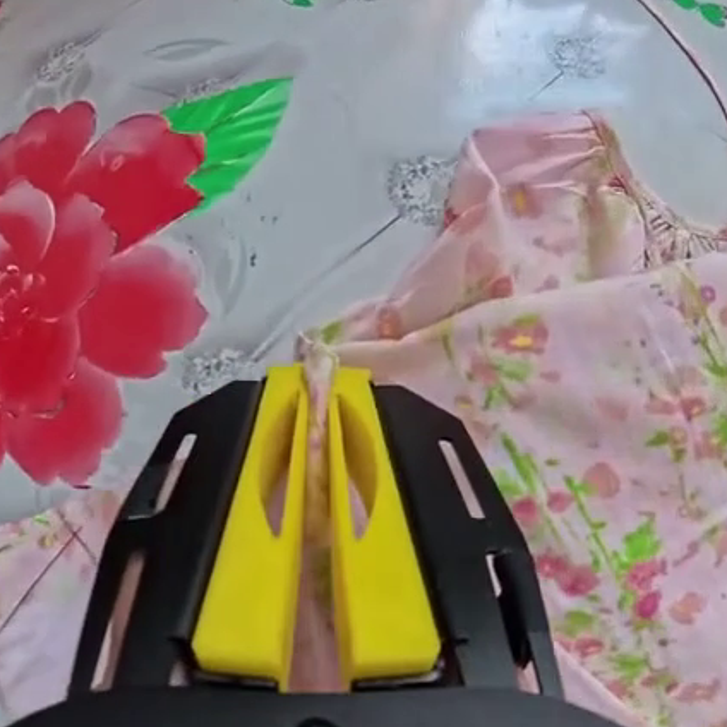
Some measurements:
Query: How far from the camera would you say the spot at pixel <474, 136> is?
Result: 21.3cm
Query: Can you tell how far the spot at pixel <540, 19> is from the camera?
Result: 23.0cm
Query: What's the range from the camera to the spot at pixel <216, 352>?
Result: 19.8cm
